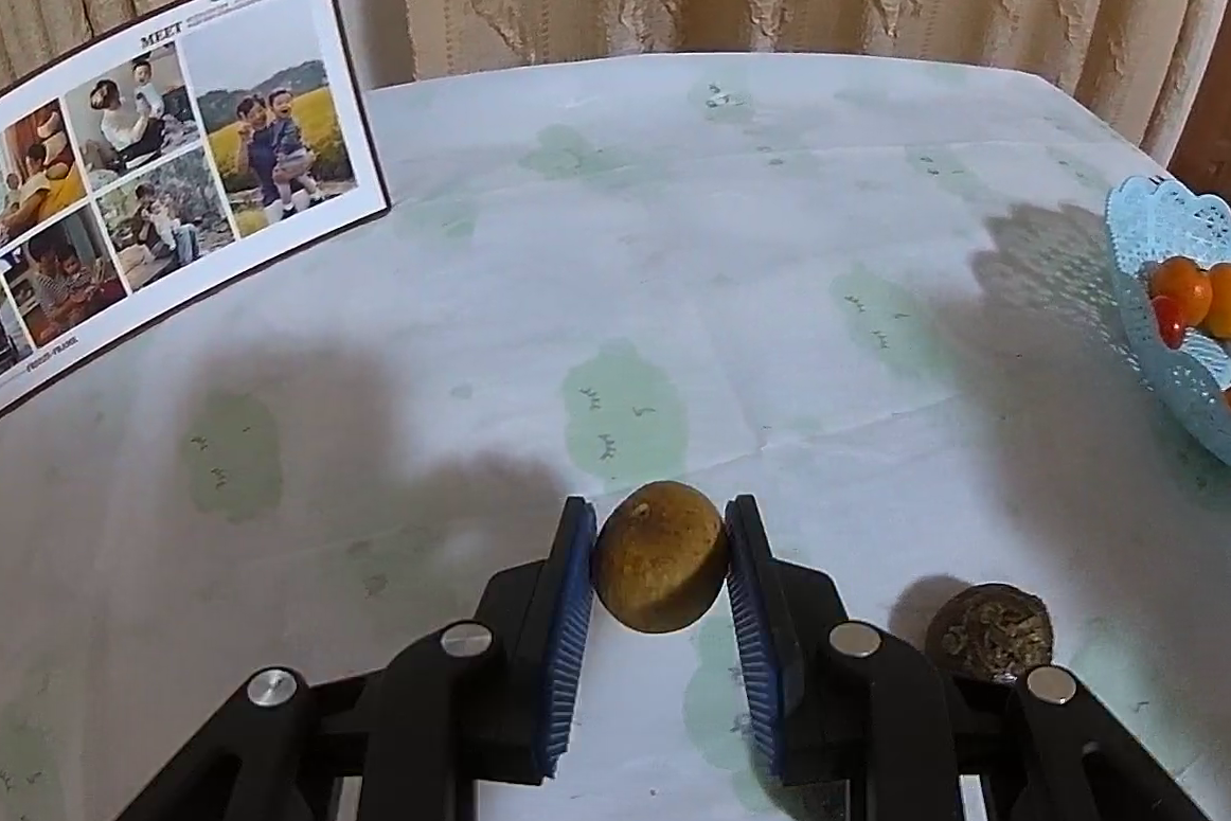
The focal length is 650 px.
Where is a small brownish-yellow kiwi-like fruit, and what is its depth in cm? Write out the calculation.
Pixel: (663, 551)
Opposite edges: (609, 611), (714, 506)
Size in pixels = √((714 − 609)² + (611 − 506)²) = 148 px
True size ≈ 2.6 cm
Distance from the camera = focal length × true size / size in pixels = 650 × 2.6 / 148 = 11.4 cm
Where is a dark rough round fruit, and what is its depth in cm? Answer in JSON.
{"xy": [993, 632], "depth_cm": 15.1}
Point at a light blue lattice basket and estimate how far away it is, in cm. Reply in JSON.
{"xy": [1157, 221], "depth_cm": 28.6}
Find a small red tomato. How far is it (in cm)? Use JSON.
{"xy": [1170, 317], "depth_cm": 24.7}
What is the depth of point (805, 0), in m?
0.65
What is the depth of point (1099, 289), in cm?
29.6
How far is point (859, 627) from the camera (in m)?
0.08
